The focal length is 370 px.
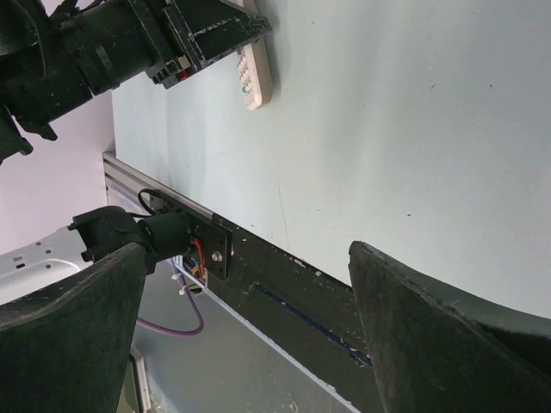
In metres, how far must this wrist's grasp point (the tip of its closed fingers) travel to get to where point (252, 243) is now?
0.282

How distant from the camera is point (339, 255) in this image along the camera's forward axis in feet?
1.133

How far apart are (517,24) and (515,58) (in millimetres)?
18

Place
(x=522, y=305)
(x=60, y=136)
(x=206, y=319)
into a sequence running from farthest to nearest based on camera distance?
(x=60, y=136) → (x=206, y=319) → (x=522, y=305)

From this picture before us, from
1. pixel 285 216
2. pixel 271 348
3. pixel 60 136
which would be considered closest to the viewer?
pixel 285 216

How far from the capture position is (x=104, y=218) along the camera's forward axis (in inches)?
17.17

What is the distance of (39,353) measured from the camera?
0.228 ft

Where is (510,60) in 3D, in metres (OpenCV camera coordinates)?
(0.136, -0.084, 0.223)

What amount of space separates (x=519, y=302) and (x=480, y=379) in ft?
0.717

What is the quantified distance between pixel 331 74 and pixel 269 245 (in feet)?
0.622

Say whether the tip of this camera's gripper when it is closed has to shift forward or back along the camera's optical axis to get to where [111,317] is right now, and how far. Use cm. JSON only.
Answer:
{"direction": "back", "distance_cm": 4.2}

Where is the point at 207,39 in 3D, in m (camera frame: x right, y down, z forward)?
(-0.054, -0.131, 0.286)

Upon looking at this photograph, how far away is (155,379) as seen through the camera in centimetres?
77.4

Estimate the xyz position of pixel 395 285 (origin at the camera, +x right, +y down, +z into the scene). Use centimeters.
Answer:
(3.3, 2.2, 10.5)

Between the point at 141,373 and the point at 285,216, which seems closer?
the point at 285,216

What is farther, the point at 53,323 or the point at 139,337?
the point at 139,337

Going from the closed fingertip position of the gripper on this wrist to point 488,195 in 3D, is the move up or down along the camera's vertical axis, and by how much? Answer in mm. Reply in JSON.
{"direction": "up", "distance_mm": 25}

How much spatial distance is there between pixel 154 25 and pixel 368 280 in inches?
9.65

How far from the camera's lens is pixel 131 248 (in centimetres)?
13.0

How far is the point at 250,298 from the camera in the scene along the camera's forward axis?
1.494 ft

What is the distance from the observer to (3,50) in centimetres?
21.9

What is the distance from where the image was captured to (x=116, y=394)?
4.42 inches

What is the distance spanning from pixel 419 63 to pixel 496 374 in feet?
0.786

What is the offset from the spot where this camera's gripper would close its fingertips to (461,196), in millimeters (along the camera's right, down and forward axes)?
(137, -24, 110)

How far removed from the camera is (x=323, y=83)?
317 mm

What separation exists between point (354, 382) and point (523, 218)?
0.218m
